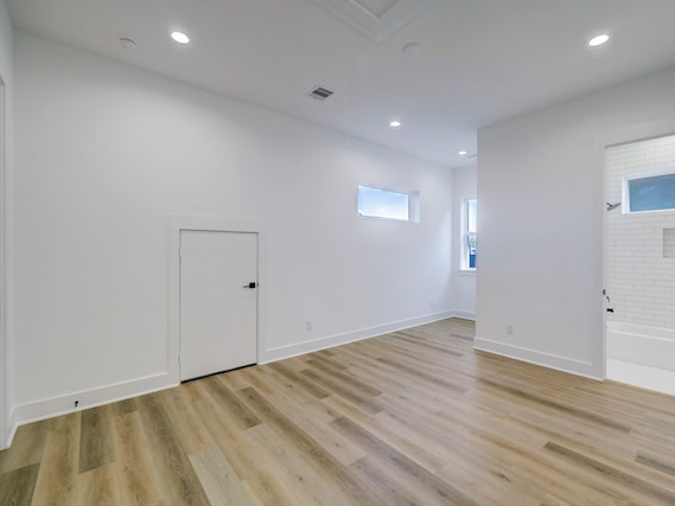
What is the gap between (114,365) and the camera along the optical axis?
3.07m

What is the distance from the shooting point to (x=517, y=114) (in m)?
3.94

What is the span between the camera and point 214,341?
3640mm

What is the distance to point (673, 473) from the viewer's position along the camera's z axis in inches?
74.0

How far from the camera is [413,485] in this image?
186cm

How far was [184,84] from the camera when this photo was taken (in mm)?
3475

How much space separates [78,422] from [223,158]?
9.15 feet

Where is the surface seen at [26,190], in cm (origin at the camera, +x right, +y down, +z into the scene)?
(-254, -52, 274)

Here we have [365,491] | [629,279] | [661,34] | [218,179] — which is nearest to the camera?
[365,491]

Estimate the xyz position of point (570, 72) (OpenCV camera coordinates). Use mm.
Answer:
(2291, -1771, 2996)

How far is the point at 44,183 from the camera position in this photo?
2807 millimetres

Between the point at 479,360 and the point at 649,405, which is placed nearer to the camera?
the point at 649,405

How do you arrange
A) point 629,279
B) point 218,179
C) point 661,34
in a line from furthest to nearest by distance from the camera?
point 629,279 > point 218,179 > point 661,34

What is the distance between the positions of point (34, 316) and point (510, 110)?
5319 millimetres

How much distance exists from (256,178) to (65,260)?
200 centimetres

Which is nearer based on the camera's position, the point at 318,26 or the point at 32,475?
the point at 32,475

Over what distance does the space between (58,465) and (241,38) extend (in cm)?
340

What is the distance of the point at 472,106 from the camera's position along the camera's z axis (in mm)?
3770

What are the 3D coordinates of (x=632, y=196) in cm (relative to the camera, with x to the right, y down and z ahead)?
(475, -91, 484)

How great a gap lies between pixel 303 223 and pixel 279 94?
159 centimetres

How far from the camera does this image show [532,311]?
12.7ft

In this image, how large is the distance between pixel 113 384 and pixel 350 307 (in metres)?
2.96

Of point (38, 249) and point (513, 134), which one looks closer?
point (38, 249)
